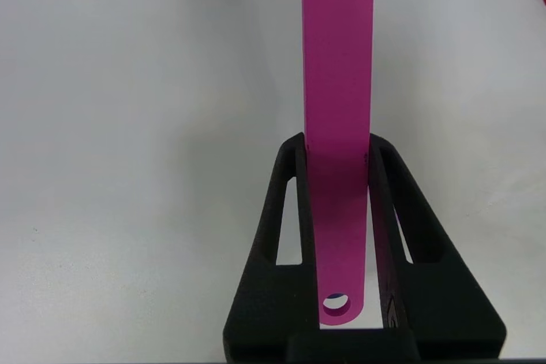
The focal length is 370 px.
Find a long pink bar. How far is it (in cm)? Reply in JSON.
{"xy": [337, 72], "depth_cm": 11.1}
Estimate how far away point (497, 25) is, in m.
0.161
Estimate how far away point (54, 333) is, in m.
0.155
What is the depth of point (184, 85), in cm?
15.5
